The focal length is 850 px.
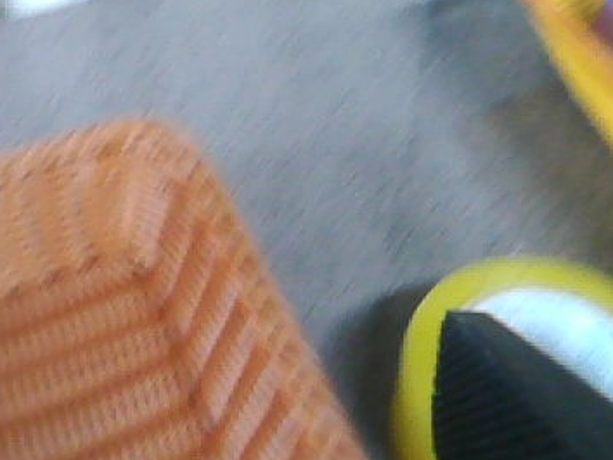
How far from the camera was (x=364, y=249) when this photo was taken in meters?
0.451

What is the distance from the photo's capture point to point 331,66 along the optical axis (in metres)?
0.549

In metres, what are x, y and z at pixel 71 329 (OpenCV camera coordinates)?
(-0.111, 0.047, 0.399)

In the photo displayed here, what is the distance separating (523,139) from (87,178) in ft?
0.839

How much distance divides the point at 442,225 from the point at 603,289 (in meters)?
0.099

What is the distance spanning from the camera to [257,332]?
1.112ft

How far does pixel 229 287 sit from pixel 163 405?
0.064 m

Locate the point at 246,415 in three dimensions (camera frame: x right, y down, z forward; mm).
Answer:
(-24, 74, 347)

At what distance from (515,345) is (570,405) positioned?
0.013 metres

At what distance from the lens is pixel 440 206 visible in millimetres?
473

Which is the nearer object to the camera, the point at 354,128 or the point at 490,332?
the point at 490,332

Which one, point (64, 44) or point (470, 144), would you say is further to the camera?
point (64, 44)

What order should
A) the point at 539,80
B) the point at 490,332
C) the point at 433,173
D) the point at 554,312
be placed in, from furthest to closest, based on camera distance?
the point at 539,80, the point at 433,173, the point at 554,312, the point at 490,332

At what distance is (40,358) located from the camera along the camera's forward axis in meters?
0.389

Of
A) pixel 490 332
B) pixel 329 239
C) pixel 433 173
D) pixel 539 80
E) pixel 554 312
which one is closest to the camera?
pixel 490 332

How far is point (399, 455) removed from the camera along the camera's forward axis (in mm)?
379

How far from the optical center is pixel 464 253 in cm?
45.3

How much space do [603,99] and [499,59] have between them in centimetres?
9.5

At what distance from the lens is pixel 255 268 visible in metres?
0.355

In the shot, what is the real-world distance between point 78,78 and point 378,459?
0.308 m

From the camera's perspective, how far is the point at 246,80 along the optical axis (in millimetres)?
538

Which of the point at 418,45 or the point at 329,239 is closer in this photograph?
the point at 329,239

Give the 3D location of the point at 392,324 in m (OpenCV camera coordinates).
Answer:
(0.041, 0.045, 0.422)
